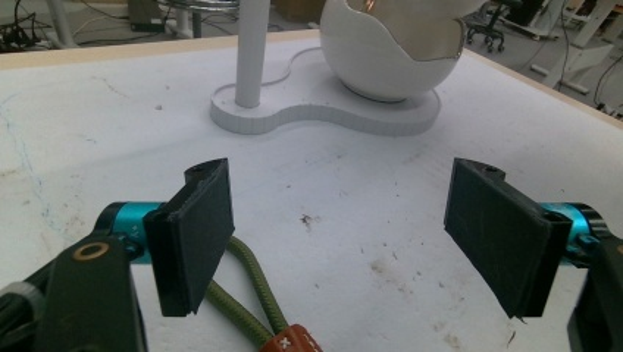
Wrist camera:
<question>depth of point x=384, y=84
Give it in inches.</question>
<answer>Estimated at 11.0 inches.</answer>
<question>Which has the lower depth value, point x=21, y=50 or point x=194, y=326?</question>
<answer>Point x=194, y=326.</answer>
<question>Is point x=512, y=85 nearer than 34 inches to the camera or not?</question>
<answer>Yes</answer>
<question>I need to know: is point x=268, y=178 over 5.1 inches from the camera?</question>
<answer>Yes</answer>
